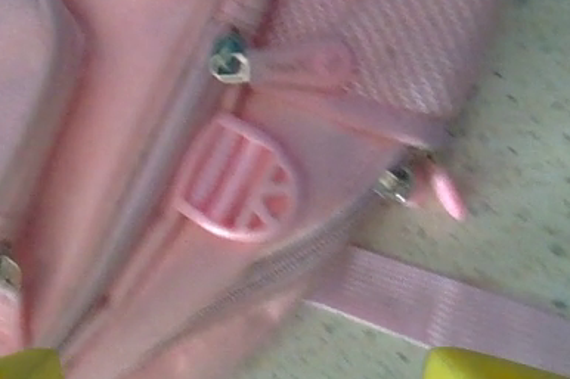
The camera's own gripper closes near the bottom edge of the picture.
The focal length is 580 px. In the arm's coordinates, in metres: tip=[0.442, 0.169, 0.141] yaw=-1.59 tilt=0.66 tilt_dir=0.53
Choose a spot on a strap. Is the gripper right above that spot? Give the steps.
Strap: at (496, 320)
Going straight down, the gripper lands at: (370, 287)
Error right in the image ≈ 0.041 m
Error up in the image ≈ -0.009 m
Image right, in the arm's axes = (cos(yaw), sin(yaw)) = (cos(-1.59), sin(-1.59)) = (-0.019, -1.000)
Image up, in the arm's axes = (-sin(yaw), cos(yaw)) = (1.000, -0.019)
Move = error right * image right + error up * image up = 0.041 * (-0.019, -1.000) + (-0.009) * (1.000, -0.019) = (-0.010, -0.041) m
Goal = tip + move = (0.442, 0.169) + (-0.010, -0.041) = (0.432, 0.128) m
Distance to move = sqrt((-0.010)^2 + (-0.041)^2) = 0.042 m
Lined up (within 0.02 m)? 0.042 >= 0.02, so no
